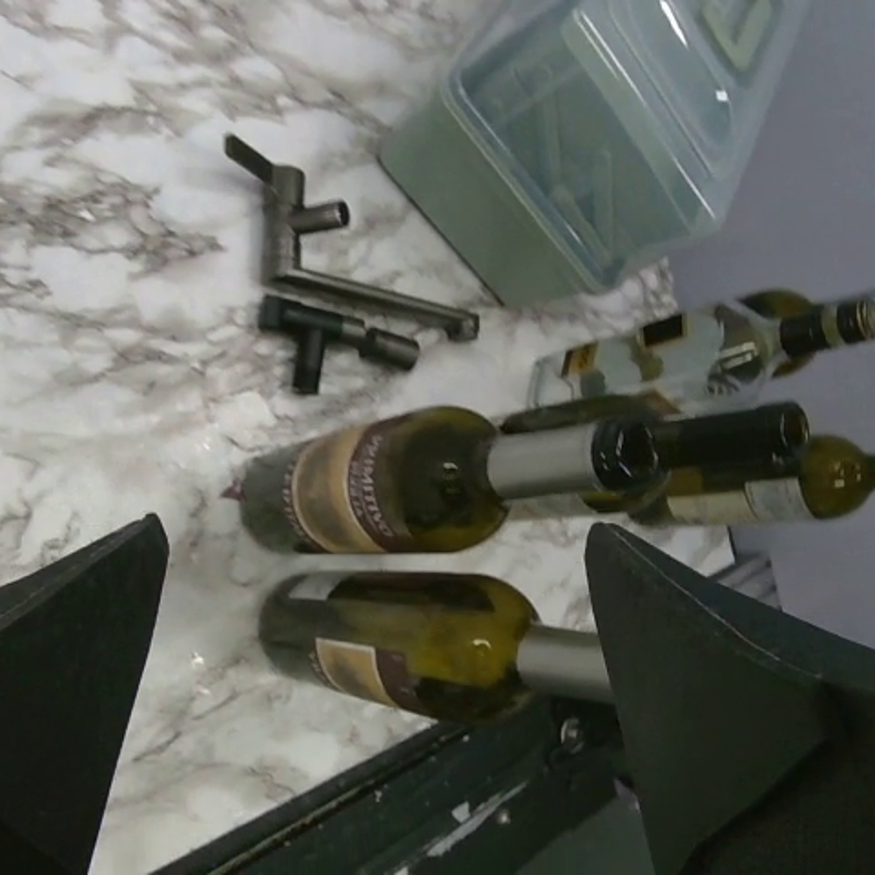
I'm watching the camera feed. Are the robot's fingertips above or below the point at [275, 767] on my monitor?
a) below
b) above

b) above

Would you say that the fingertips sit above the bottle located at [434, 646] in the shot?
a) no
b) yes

b) yes

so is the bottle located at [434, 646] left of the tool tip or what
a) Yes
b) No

b) No

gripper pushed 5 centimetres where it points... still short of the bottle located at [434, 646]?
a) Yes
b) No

a) Yes

